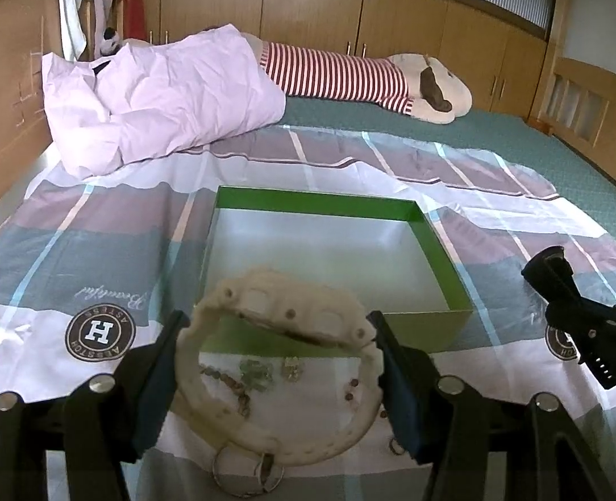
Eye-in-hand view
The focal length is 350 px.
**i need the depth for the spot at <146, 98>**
Around 59 cm.

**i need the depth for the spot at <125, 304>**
Around 35 cm.

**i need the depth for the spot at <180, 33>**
Around 105 cm.

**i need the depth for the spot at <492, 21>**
Around 117 cm.

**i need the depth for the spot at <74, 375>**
Around 27 cm.

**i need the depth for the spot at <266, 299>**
Around 12 cm.

